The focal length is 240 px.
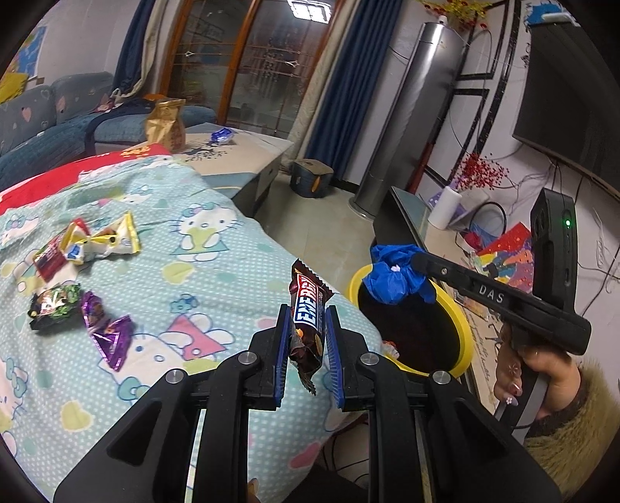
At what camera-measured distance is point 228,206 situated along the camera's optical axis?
353 mm

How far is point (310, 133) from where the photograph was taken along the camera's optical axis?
72.22 inches

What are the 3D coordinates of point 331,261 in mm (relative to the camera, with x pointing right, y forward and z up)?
(125, 1289, -41)

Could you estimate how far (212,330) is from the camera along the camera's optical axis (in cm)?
19.4

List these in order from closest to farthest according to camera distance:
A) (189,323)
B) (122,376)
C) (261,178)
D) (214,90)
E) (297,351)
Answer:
(297,351) → (122,376) → (189,323) → (261,178) → (214,90)

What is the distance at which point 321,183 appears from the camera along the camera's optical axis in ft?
5.885

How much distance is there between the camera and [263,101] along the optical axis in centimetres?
199.3

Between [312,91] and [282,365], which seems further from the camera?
[312,91]

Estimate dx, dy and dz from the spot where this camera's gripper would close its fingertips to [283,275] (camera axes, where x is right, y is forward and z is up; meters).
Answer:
(-0.029, 0.144, 0.010)

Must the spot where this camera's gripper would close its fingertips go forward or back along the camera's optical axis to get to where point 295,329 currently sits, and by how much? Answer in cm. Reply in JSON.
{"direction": "back", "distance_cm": 2.8}

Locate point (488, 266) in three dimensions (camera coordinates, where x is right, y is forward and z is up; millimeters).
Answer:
(698, 730, -46)

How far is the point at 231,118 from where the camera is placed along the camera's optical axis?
210.7cm

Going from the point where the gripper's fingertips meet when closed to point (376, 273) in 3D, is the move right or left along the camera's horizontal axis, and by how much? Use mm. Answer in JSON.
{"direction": "right", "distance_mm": 71}

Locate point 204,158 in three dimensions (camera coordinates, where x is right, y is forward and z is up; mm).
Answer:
(-443, 887, 410)

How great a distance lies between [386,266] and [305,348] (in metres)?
0.162

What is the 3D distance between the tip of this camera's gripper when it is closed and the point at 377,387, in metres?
0.072

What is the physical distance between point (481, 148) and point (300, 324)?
4.886ft

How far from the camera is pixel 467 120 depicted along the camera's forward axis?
3.785 feet

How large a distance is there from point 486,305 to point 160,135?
3.594 ft

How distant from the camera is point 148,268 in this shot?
221 millimetres

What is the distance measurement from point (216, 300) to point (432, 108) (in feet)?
6.261

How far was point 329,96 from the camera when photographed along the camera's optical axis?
64.06 inches

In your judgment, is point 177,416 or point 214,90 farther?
point 214,90

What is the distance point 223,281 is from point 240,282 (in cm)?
1.8

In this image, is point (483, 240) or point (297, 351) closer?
point (297, 351)

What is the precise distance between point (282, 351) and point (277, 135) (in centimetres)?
246.1

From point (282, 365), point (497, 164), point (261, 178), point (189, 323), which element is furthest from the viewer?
point (261, 178)
